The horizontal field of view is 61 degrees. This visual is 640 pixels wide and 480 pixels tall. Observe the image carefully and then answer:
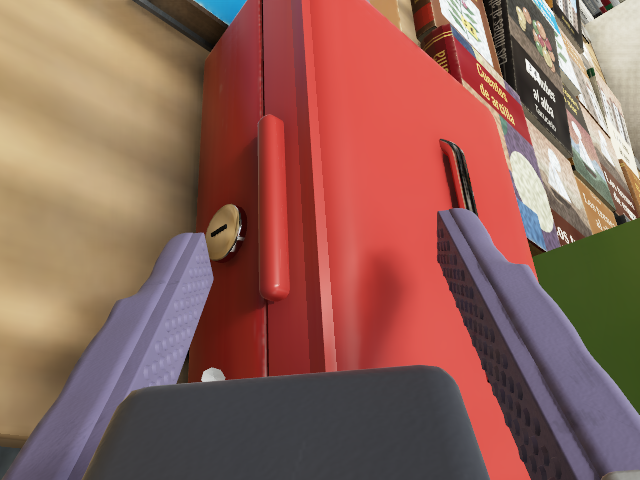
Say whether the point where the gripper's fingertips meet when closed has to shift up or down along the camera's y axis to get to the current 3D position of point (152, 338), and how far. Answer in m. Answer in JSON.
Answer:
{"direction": "down", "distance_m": 0.019}

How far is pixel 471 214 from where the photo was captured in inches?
6.20

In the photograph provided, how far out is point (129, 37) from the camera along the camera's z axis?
0.815ft

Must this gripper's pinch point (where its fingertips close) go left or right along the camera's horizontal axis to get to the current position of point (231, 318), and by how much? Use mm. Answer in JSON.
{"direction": "left", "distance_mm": 31}

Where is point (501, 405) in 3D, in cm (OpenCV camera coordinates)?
(3.6, 3.3, 11.0)

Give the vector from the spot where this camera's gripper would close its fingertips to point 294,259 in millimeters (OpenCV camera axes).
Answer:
(-9, 4, 2)

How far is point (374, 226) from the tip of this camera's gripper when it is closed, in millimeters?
23

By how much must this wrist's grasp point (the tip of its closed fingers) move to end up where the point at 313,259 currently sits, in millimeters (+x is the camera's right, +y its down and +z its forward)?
(-3, 4, -4)

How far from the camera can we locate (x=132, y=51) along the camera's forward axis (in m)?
0.246

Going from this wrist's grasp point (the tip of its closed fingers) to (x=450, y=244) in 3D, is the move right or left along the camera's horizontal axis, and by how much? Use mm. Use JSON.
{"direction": "right", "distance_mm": 34}

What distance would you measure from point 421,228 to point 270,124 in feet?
0.221

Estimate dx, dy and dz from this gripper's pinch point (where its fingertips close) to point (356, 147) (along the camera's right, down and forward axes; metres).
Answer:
(0.012, -0.034, 0.024)

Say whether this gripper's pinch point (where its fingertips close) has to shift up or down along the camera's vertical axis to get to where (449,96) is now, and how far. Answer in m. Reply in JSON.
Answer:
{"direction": "up", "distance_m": 0.075}

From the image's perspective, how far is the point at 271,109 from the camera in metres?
0.205

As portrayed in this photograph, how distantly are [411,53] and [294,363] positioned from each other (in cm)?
17.2

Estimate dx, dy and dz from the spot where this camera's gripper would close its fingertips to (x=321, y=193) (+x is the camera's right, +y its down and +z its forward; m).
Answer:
(0.000, -0.017, 0.007)

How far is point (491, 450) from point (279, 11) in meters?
0.185

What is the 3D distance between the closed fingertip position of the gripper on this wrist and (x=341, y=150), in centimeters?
3.7

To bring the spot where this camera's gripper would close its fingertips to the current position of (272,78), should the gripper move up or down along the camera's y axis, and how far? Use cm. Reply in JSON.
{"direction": "up", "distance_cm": 6.4}

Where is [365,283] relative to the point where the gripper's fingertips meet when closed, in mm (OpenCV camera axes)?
(13, 11, -3)
